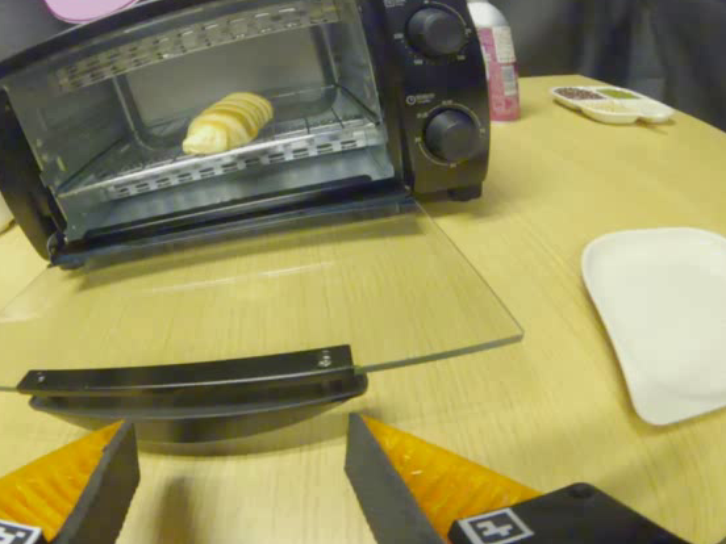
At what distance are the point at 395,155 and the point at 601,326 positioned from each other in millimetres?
181

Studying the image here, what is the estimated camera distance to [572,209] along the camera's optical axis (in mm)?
310

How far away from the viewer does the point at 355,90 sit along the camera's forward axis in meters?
0.333

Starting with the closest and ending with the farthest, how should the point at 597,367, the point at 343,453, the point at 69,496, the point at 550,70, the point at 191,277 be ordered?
the point at 69,496 → the point at 343,453 → the point at 597,367 → the point at 191,277 → the point at 550,70

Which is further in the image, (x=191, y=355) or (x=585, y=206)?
(x=585, y=206)

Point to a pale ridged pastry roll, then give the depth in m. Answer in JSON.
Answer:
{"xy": [226, 124], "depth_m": 0.259}

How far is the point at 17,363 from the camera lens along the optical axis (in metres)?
0.202

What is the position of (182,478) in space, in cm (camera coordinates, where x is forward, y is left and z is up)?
(14.2, 6.6, -9.6)

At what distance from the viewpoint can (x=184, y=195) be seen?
0.303 m

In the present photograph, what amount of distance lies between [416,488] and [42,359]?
0.233 meters

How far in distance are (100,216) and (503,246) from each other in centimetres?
29.2

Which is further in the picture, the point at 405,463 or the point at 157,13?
the point at 157,13

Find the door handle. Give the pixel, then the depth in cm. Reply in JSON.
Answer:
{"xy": [192, 379], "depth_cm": 14.0}

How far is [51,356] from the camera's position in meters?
0.208

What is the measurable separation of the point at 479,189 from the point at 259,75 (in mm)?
276

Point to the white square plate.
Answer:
(689, 321)

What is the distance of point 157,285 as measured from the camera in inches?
10.87

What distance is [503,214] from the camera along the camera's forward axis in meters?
0.315

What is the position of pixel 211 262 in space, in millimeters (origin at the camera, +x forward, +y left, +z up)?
(298, 109, 8)

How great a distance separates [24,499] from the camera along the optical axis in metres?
0.067
